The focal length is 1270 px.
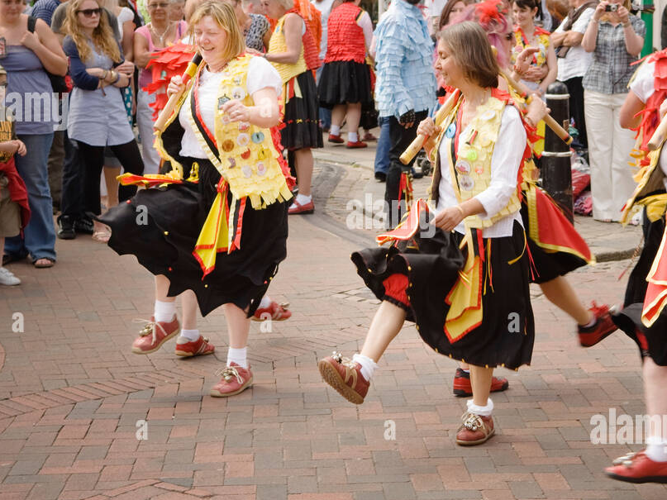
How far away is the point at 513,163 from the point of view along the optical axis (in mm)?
5429

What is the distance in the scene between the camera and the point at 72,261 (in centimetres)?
972

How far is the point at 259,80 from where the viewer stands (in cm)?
621

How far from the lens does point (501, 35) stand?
881 centimetres

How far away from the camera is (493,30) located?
846 cm

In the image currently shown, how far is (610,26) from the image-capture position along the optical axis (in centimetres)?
1037

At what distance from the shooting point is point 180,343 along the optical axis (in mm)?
7075

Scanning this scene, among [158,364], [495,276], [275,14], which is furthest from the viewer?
[275,14]

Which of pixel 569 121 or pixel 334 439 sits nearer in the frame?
pixel 334 439

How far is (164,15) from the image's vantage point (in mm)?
10580

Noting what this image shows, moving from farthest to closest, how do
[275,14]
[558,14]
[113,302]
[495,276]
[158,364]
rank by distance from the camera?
[558,14], [275,14], [113,302], [158,364], [495,276]

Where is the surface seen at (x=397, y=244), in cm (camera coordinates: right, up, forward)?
(29, 3, 563)

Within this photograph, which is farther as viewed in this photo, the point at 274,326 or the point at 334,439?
the point at 274,326

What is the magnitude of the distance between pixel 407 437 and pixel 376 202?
20.7ft

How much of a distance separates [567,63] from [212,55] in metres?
6.62

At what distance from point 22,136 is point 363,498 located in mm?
5409

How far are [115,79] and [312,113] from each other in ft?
6.21

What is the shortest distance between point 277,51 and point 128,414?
5130 mm

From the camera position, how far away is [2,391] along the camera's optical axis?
6.55 metres

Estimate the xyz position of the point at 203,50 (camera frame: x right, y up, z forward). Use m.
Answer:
(-0.64, 0.99, 6.31)

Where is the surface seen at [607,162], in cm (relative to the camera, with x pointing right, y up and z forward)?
(231, 74, 1057)

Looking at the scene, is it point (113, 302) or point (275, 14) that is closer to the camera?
point (113, 302)

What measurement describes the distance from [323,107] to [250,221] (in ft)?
30.5
